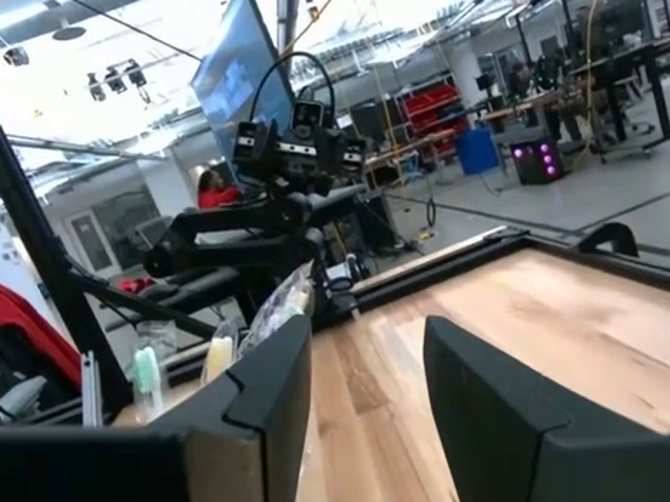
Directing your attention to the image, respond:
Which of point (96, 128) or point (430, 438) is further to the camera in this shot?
point (96, 128)

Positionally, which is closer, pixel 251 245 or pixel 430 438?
pixel 430 438

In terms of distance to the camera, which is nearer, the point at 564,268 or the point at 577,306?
the point at 577,306

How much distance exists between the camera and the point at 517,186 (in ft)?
16.544

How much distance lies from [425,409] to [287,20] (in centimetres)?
416.4

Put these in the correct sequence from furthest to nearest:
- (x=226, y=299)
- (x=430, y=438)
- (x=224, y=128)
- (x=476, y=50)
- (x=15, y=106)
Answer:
(x=476, y=50)
(x=15, y=106)
(x=224, y=128)
(x=226, y=299)
(x=430, y=438)

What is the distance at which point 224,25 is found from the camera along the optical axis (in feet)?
3.963

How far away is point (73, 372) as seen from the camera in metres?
1.472

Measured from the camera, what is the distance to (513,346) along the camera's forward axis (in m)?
0.508

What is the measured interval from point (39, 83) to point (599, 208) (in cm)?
487.7

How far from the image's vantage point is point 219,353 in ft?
1.080

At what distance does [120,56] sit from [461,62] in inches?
145.06

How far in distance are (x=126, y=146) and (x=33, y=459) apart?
5.395 meters

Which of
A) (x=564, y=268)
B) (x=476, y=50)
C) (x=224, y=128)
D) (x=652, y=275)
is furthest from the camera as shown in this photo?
(x=476, y=50)

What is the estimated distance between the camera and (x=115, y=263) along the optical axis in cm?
497.4

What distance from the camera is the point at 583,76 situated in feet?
15.068

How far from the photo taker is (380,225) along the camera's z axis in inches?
171.52

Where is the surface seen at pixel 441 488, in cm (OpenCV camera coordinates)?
(8.1, 18.1, 35.2)

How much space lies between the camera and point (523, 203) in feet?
14.373

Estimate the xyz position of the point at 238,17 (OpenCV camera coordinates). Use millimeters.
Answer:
(-235, -566, 1122)

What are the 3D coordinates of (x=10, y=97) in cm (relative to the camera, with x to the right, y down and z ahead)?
(-285.2, -134.7, 399.8)

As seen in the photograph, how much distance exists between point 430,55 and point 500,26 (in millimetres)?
819

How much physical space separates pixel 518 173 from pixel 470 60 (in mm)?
1466
